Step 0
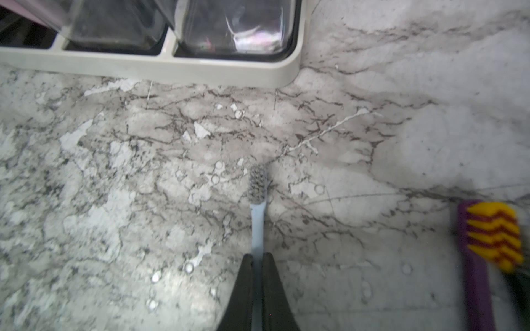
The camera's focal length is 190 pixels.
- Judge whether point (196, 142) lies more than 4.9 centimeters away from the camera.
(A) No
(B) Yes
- B
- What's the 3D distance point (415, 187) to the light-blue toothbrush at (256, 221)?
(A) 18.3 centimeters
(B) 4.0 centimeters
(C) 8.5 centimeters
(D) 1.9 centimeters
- C
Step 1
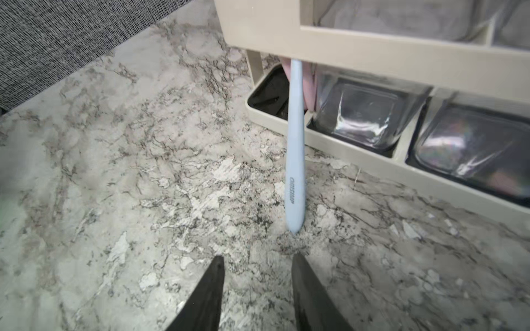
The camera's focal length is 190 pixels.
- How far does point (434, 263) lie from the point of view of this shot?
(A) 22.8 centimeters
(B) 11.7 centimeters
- B
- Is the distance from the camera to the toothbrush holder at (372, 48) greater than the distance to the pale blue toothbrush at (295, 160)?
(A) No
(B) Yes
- A
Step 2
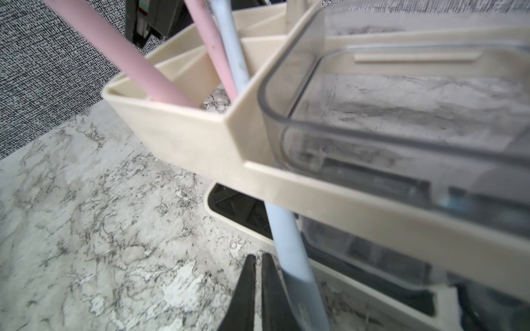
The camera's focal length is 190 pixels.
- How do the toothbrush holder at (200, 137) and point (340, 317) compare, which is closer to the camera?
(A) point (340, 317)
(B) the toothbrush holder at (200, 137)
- B
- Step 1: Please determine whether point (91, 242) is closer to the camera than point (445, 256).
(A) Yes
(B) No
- B
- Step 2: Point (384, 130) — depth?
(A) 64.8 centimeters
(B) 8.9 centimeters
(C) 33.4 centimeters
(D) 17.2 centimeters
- D
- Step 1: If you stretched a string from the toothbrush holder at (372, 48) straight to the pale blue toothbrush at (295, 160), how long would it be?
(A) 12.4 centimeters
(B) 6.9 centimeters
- B
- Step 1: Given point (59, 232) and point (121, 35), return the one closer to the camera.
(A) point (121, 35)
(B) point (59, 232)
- B
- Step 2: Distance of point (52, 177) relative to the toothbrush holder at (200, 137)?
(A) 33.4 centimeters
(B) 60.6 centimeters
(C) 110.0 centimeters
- A
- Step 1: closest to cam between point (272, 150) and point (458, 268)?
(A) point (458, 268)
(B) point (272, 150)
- A
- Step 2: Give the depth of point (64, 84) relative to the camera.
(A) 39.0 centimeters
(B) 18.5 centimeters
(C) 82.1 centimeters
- A
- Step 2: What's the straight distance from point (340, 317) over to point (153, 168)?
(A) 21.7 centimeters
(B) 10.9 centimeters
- A
